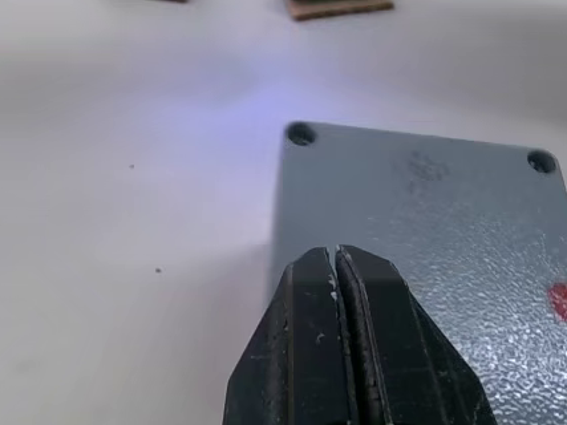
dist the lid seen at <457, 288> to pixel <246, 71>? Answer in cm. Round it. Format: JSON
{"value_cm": 14}

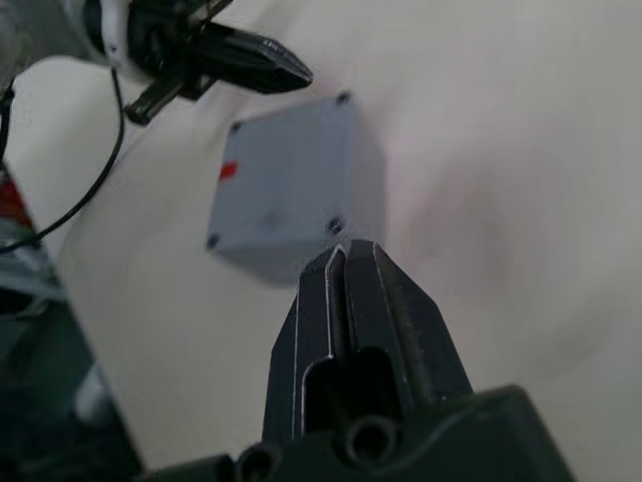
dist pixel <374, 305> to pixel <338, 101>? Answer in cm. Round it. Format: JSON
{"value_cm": 14}

